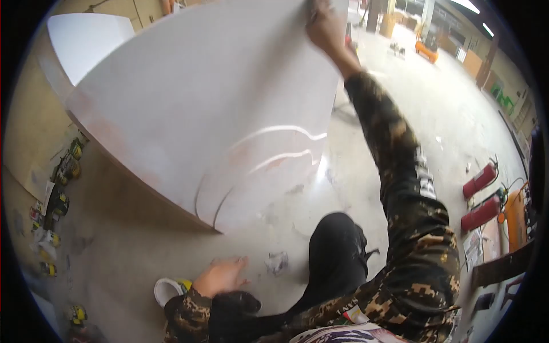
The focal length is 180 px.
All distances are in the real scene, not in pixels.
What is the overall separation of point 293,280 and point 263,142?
0.618 meters

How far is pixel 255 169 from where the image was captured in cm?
60.6

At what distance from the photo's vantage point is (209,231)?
88.7 centimetres

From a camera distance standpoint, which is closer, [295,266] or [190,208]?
[190,208]

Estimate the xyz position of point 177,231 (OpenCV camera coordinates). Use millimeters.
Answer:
(-561, 358, 886)

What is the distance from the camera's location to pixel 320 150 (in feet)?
2.840

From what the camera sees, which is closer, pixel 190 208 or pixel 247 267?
pixel 190 208

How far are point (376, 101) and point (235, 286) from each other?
48.5cm

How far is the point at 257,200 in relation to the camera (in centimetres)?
80.4

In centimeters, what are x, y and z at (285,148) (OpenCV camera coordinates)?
(4.3, -7.7, 62.7)

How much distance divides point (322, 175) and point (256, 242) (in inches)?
20.53

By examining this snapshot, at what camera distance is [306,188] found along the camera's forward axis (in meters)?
0.966

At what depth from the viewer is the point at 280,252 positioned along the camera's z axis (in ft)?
2.635

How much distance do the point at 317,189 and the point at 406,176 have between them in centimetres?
74.9

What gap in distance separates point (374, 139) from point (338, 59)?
0.165 metres

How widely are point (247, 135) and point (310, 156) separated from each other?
0.435 meters

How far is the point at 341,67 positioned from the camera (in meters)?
0.279

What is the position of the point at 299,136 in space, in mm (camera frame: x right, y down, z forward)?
(92, -123, 620)

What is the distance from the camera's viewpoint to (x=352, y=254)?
37.4 cm

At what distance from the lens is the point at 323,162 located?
3.410 feet
